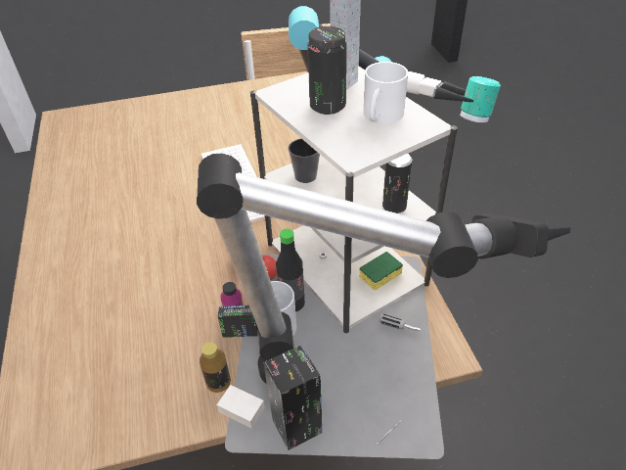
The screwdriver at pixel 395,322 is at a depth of 128 cm.
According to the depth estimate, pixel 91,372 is 123 cm from the camera.
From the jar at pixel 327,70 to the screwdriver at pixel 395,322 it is 58 cm.
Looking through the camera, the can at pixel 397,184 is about 116 cm away.
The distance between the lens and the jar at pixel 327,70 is 104 cm.
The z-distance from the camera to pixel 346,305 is 121 cm.
